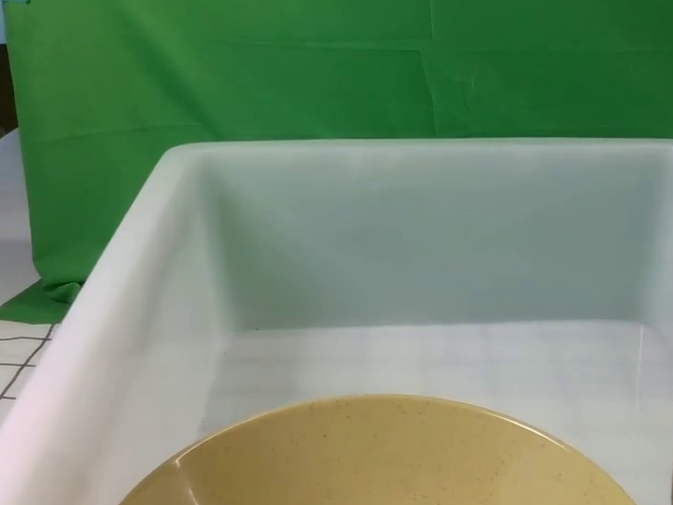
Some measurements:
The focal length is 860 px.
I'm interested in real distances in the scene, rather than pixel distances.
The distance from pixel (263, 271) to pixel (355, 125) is 13.6 cm.
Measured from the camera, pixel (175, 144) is 69.7 cm away.
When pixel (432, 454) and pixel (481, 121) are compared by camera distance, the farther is pixel (481, 121).
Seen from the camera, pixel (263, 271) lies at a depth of 67.8 cm.
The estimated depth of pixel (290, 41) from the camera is 65.6 cm.
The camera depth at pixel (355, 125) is 67.8 cm.
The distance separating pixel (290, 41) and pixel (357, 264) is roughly 17.9 cm.
